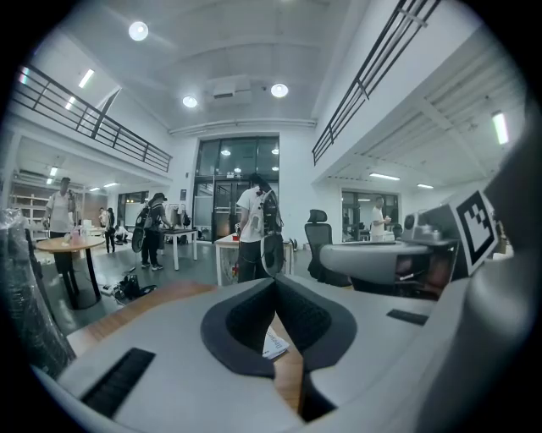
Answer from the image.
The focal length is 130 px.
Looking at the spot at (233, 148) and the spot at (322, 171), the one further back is the spot at (233, 148).
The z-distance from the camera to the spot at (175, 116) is 364 cm.
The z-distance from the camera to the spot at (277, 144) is 476 cm.
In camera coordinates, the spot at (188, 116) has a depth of 385 cm.
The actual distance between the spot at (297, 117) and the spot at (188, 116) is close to 439 cm.
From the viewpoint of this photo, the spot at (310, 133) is 447 cm away.
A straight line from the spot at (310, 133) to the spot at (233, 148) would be 317 cm long.
